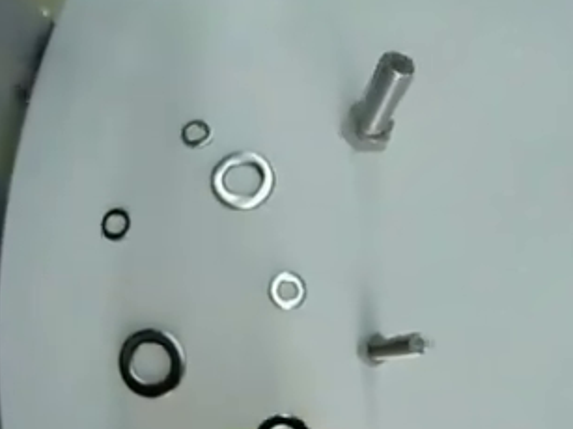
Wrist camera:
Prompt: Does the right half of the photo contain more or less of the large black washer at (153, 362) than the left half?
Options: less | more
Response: less

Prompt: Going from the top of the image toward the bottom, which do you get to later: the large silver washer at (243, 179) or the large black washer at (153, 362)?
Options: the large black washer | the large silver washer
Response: the large black washer

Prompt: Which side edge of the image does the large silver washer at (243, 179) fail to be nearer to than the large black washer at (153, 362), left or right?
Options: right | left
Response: left

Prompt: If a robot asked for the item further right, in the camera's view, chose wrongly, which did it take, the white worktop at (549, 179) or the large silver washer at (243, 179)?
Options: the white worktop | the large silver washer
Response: the large silver washer

